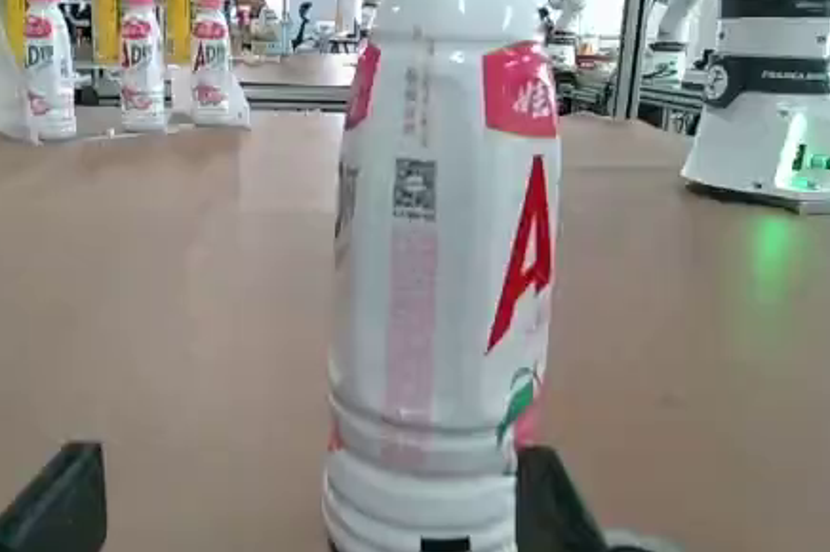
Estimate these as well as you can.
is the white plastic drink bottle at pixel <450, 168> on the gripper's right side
Yes.
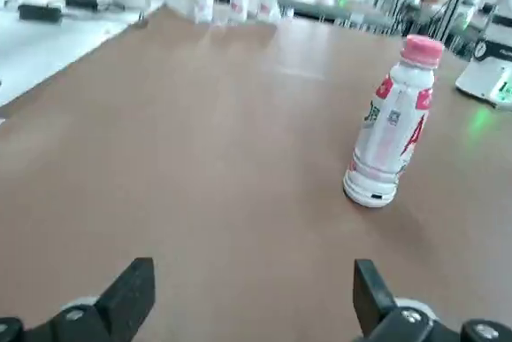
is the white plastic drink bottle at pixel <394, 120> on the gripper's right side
Yes.
